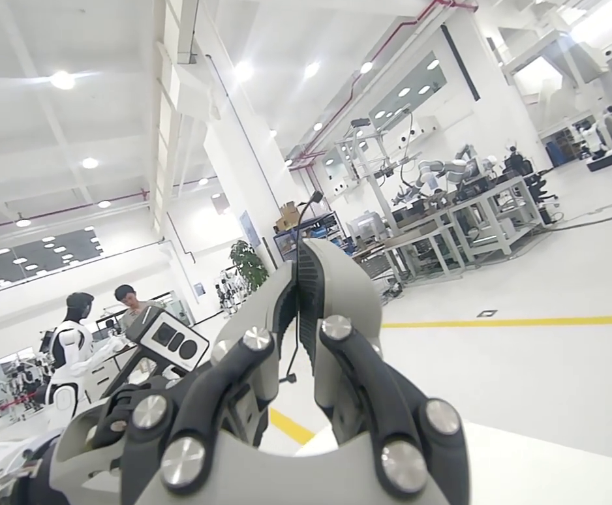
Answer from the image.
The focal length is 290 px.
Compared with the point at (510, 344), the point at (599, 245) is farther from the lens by 91 centimeters.
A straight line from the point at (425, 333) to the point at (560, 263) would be 145 centimeters long.
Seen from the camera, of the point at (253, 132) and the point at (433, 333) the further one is the point at (253, 132).
